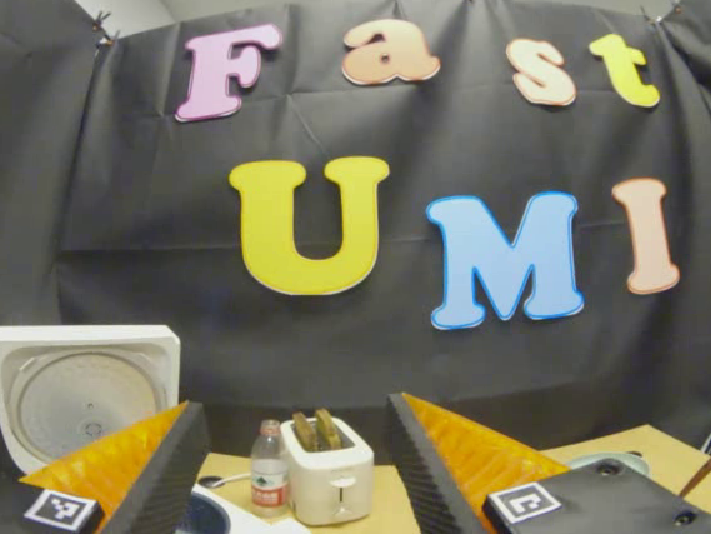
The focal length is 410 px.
Let me know the depth of the toaster at [326, 479]. Give it in inches. Just the number. 22.1
Give me the range from the camera to the point at [163, 51]. Give it in inches. Just the number. 38.9
Please determine how far apart the point at [165, 126] and the toaster at [326, 479] are. Give it in inches. Just the number. 40.1
Which is at a greater distance from the camera, the point at [269, 508] or the point at [409, 362]? point at [409, 362]
I need to know which of the point at [165, 126] and the point at [422, 448] is farther from the camera. point at [165, 126]
Estimate, in the real 3D scene, the distance from the point at [261, 158] to the point at [163, 51]. Give it in inches. Just the number. 24.2
How much distance separates the camera from the point at [261, 158] in inches? Just the number. 35.5
Estimate the distance from the camera to the point at [499, 315]. Give it in inches. Just the number. 32.4
